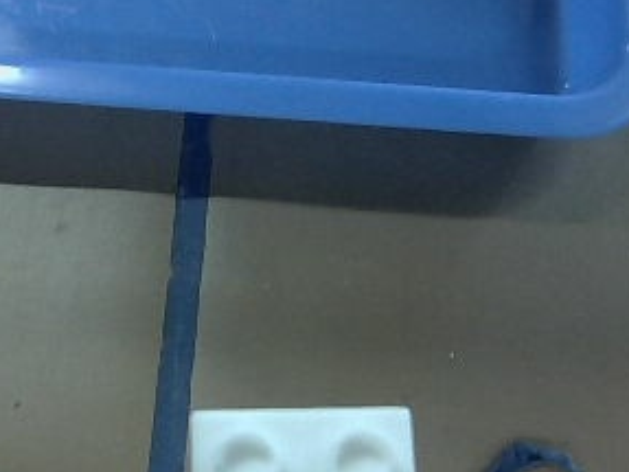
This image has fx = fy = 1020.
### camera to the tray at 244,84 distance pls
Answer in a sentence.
From the viewpoint of this photo, the tray at 244,84 is 0.298 metres away.

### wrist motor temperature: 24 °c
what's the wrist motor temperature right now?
the wrist motor is at 24 °c.

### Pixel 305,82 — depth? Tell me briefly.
Pixel 305,82 lies at roughly 0.300 metres from the camera.

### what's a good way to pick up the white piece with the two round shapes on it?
grip it gently by its straight sides and lift it straight up.

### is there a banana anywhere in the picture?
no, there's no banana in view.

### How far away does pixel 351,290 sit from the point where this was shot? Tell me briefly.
The camera depth at pixel 351,290 is 0.314 metres.

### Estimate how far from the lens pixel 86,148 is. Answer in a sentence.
In this image, the depth of pixel 86,148 is roughly 0.319 metres.

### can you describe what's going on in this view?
a big blue tray runs across the top and casts a shadow on a dull brownish surface. a dark blue strip runs down the left side, and a white block-like piece with round shapes on it pokes in at the bottom. there's also a bit of something blue in the bottom right corner.

